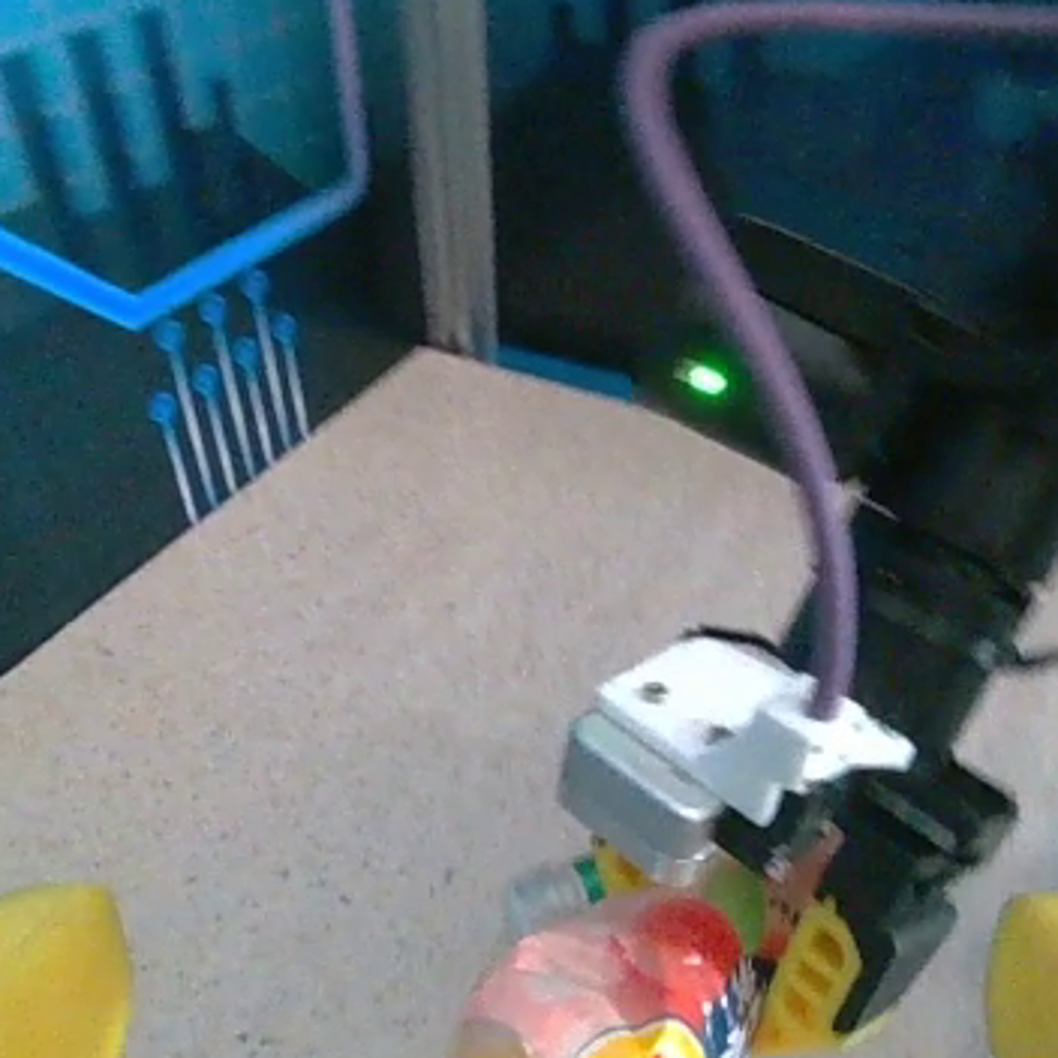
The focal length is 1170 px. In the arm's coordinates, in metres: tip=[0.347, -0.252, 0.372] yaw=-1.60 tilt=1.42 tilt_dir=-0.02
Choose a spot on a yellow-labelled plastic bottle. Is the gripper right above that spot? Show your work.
Yellow-labelled plastic bottle: at (605, 1035)
Going straight down, the gripper lands: below the picture
Gap right in the picture ≈ 0.009 m
Gap up in the picture ≈ 0.103 m
Picture right, in the arm's axes = (cos(yaw), sin(yaw)) = (cos(-1.60), sin(-1.60)) = (-0.029, -1.000)
Picture up, in the arm's axes = (-sin(yaw), cos(yaw)) = (1.000, -0.029)
Move = gap right * picture right + gap up * picture up = 0.009 * (-0.029, -1.000) + 0.103 * (1.000, -0.029) = (0.103, -0.012) m
Goal = tip + move = (0.347, -0.252) + (0.103, -0.012) = (0.450, -0.264) m
Length of the move = sqrt(0.103^2 + (-0.012)^2) = 0.104 m
Lined up (within 0.02 m)? 0.104 >= 0.02, so no
